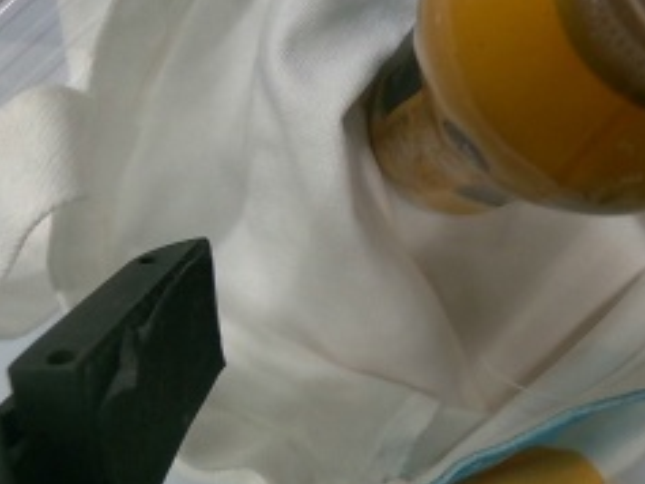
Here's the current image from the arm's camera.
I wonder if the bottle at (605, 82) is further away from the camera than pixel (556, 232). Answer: no
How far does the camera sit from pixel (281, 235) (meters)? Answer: 0.167 m
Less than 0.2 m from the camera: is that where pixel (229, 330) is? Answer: yes
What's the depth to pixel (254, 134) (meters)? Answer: 0.159 m
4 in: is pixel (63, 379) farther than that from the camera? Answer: no
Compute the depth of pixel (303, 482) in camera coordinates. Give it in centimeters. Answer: 14.0 cm
